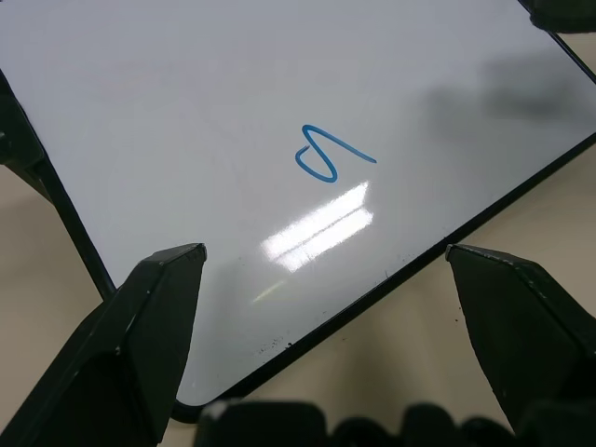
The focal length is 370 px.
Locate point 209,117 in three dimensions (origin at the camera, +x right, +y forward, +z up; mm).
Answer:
(-38, 155, 45)

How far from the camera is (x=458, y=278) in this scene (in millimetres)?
98

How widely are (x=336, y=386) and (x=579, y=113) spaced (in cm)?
20.1

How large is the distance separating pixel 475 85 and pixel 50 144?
0.665ft

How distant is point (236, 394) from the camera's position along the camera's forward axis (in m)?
0.12

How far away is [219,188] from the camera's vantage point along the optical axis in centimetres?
14.3

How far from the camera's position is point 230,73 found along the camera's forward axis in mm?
166

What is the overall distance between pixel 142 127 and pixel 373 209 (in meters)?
0.10

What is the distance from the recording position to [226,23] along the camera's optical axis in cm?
17.6

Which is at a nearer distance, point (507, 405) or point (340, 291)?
point (507, 405)

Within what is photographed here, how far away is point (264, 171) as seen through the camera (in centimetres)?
15.0

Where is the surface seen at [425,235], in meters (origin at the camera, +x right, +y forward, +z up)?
(0.053, 0.154, -0.004)

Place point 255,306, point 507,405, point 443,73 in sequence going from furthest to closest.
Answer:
1. point 443,73
2. point 255,306
3. point 507,405

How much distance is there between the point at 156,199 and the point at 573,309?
126 millimetres

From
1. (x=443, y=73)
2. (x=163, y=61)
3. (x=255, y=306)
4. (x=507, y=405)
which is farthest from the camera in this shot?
(x=443, y=73)

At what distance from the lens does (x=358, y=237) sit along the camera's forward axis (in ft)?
0.48

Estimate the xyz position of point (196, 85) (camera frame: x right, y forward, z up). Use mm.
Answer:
(-45, 159, 61)

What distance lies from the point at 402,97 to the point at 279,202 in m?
0.09

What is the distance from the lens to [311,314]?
0.433ft

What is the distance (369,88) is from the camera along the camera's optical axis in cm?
18.0

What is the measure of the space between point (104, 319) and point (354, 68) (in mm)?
165

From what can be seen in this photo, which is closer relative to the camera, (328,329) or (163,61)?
(328,329)

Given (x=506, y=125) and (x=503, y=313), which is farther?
(x=506, y=125)
